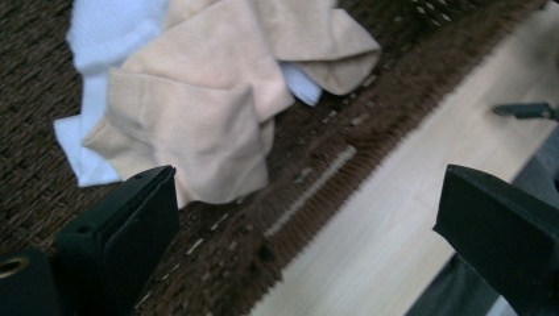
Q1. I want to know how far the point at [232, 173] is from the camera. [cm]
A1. Maybe 19.2 centimeters.

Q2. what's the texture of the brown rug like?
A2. coarse, shaggy woven

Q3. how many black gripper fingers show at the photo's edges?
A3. two

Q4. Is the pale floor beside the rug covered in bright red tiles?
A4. No, the floor next to the rug is a plain whitish or light beige surface.

